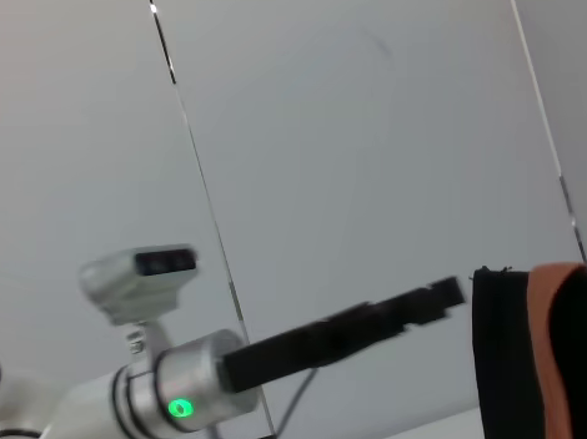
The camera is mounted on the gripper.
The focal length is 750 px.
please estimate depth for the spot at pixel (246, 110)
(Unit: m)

0.818 m

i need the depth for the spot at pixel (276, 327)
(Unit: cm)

81.5 cm

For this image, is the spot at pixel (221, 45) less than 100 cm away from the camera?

Yes

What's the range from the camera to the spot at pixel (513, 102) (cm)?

85.7 cm

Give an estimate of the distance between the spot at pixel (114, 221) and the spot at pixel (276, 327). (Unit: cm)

20.7 cm

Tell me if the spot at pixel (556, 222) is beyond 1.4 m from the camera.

No

